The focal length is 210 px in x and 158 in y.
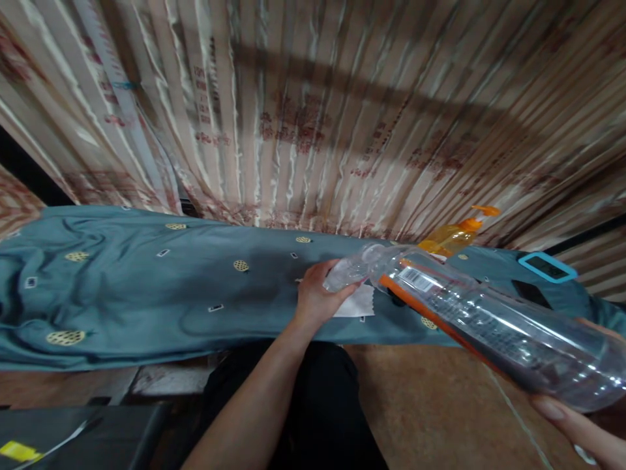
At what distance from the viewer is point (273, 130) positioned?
74.0 centimetres

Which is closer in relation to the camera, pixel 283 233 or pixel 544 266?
pixel 283 233

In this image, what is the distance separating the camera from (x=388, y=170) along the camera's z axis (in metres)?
0.893

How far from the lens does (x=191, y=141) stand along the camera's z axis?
76.1 centimetres

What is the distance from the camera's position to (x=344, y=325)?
1.293 ft

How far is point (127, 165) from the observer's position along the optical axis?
2.743 ft

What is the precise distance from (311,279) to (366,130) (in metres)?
0.752

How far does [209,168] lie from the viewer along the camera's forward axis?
2.717 feet

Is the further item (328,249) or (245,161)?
(245,161)

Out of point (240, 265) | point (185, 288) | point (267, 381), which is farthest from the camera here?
point (240, 265)

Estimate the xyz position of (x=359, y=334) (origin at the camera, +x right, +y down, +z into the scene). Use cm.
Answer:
(9.0, 25.4, 38.9)

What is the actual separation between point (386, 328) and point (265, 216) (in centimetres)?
79.5

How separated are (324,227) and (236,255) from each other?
587 millimetres

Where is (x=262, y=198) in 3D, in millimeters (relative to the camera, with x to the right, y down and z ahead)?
(-224, -216, 961)

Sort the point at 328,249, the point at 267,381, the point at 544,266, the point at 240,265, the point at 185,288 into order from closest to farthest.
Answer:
the point at 267,381 < the point at 185,288 < the point at 240,265 < the point at 328,249 < the point at 544,266

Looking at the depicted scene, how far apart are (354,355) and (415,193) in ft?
2.887

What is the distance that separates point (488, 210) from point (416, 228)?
72.4 cm

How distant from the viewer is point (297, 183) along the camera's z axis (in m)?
0.907

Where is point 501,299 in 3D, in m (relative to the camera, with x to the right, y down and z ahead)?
(0.162, 0.074, 0.167)

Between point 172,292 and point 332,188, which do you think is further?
point 332,188

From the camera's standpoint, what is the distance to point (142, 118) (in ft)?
2.300

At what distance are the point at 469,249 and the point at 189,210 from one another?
1.266 m

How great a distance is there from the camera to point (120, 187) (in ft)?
3.256
